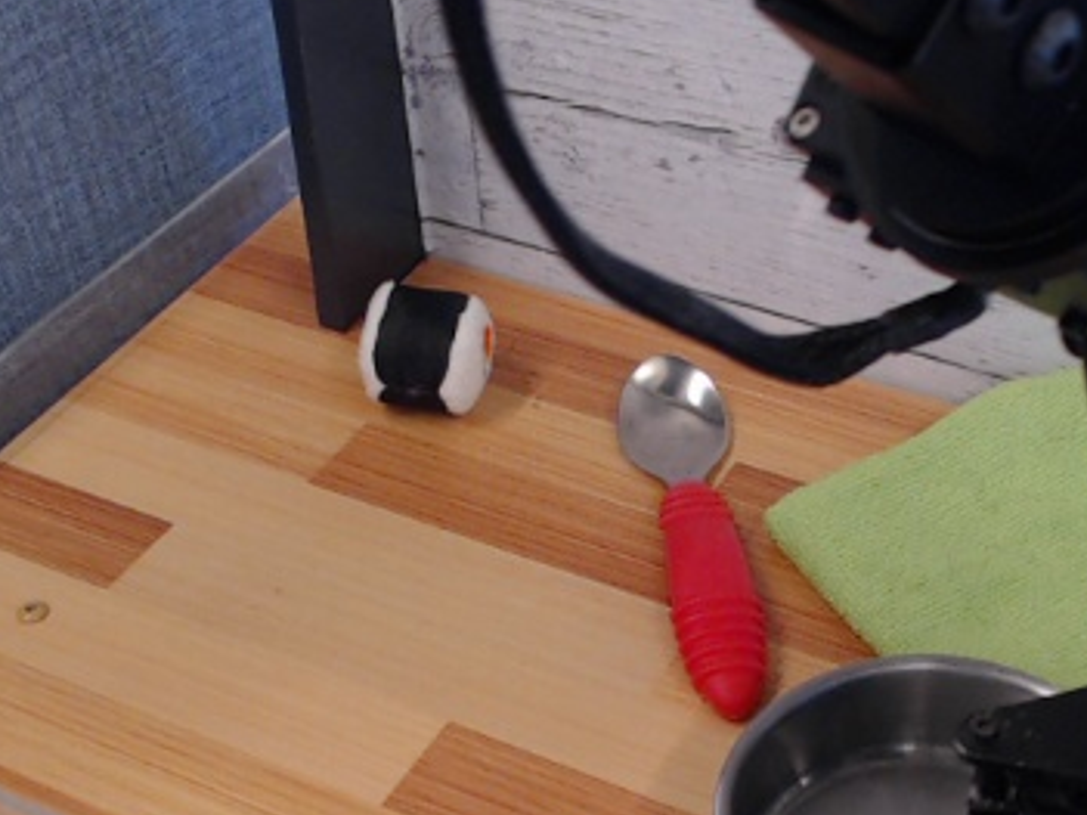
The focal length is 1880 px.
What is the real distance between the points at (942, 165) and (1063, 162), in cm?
1.6
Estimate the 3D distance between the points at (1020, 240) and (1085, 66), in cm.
2.2
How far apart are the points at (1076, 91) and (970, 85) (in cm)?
1.9
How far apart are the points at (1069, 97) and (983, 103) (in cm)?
1.5
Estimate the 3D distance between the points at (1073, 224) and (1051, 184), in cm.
0.6
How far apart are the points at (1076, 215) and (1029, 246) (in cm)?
0.8
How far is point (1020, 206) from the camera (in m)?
0.22
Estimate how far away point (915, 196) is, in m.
0.23
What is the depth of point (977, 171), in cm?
21.7
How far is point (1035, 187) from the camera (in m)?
0.21
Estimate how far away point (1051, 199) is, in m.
0.22
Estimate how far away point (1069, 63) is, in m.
0.20
